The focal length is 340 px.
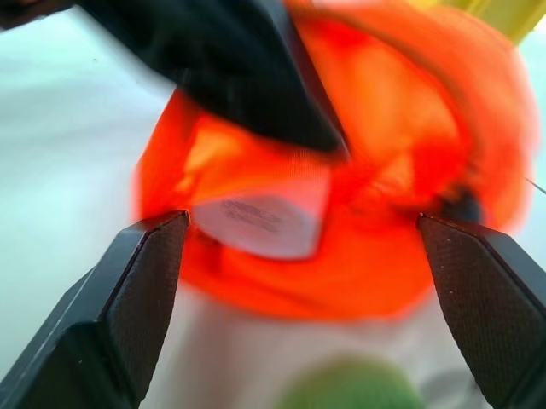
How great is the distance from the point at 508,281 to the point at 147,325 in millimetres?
73

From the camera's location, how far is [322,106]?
0.093 metres

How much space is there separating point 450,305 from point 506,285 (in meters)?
0.020

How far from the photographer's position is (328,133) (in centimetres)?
9.5

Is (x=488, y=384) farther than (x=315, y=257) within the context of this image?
No

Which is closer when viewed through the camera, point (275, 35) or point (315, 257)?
point (275, 35)

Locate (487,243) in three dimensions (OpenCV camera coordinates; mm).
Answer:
(47, 8, 72)

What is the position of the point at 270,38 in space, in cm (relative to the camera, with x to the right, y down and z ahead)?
(0.0, -3.8, 7.7)

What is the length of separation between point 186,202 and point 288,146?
0.116 feet

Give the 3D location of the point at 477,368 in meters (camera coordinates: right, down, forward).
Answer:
(0.045, 0.036, 0.072)

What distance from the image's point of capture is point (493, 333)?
68mm

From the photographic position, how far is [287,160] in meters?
0.101

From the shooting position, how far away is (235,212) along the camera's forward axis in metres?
0.106

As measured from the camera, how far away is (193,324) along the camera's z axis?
0.116 metres

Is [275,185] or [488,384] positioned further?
[275,185]

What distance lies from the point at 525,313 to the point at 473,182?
1.92 inches

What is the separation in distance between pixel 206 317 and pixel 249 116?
71 millimetres

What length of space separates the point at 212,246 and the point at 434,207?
0.073 metres

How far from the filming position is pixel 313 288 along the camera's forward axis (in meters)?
0.116

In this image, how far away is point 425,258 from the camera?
4.28 inches

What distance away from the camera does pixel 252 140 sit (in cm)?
10.1
